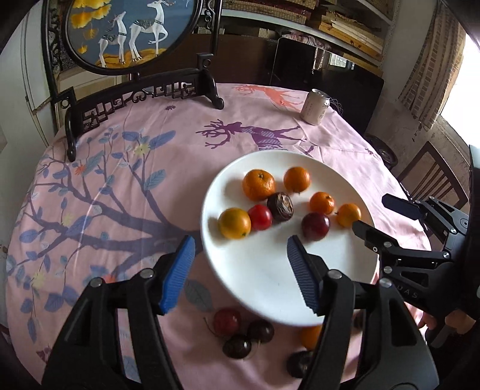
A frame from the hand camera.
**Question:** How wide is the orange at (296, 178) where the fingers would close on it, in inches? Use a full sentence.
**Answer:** The orange at (296, 178) is approximately 1.6 inches in width.

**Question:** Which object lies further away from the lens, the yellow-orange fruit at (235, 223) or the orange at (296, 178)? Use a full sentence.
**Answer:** Of the yellow-orange fruit at (235, 223) and the orange at (296, 178), the one farther from the camera is the orange.

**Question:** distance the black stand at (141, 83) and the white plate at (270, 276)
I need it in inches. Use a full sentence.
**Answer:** The 3D distance between the black stand at (141, 83) and the white plate at (270, 276) comes to 17.3 inches.

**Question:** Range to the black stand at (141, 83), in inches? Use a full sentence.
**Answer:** The picture puts the black stand at (141, 83) at a depth of 12.5 inches.

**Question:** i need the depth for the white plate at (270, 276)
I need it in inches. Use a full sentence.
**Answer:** Along the camera's viewing axis, the white plate at (270, 276) is 7.6 inches out.

